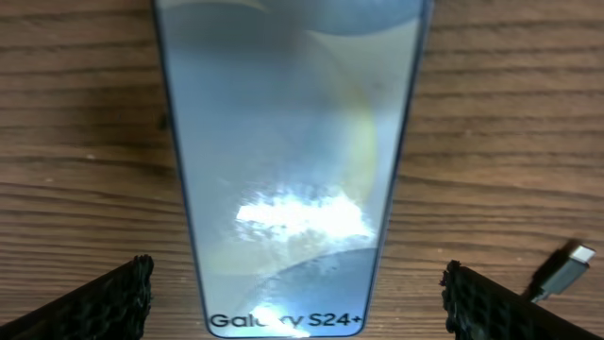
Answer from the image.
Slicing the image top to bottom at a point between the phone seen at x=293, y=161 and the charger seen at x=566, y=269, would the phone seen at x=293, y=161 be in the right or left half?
Left.

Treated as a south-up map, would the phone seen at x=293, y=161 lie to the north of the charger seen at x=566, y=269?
No.

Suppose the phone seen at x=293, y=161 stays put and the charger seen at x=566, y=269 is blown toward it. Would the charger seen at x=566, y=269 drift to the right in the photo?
No.

